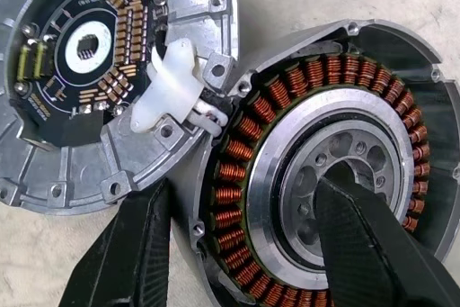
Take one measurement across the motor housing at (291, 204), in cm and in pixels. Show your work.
Real span ≈ 9.9 cm
Edge pixels: (203, 284), (441, 71)
Span in the image = √((441 - 203)² + (284 - 71)²) = 319 px
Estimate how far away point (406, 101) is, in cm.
10.4
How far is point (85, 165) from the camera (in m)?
0.092
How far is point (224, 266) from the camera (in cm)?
9.7
